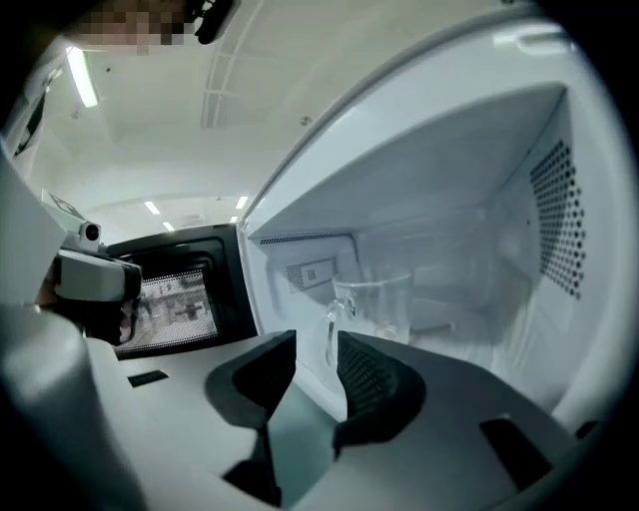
Tell me the distance from the viewpoint to the spot at (250, 243). Answer in a sentence.
Answer:
The estimated depth of the spot at (250, 243) from the camera is 0.22m.
What is the Euclidean distance between the spot at (237, 194) and the spot at (280, 134)? Answer in a sentence.
Answer:
The distance from the spot at (237, 194) to the spot at (280, 134) is 1.49m.
How far does the camera sit from the spot at (280, 134)? Answer in a sentence.
Answer:
The distance between the lens and the spot at (280, 134) is 2.48m.
depth from camera for the spot at (273, 134)
Answer in a sentence.
Answer:
The image puts the spot at (273, 134) at a depth of 2.41m.
distance camera the spot at (235, 140)
Answer in a sentence.
Answer:
The distance from the camera to the spot at (235, 140) is 2.09m.
Could you tell me how far apart the spot at (237, 143) and the spot at (240, 155) really are? Answer in a sentence.
Answer:
The estimated distance from the spot at (240, 155) to the spot at (237, 143) is 0.24m.
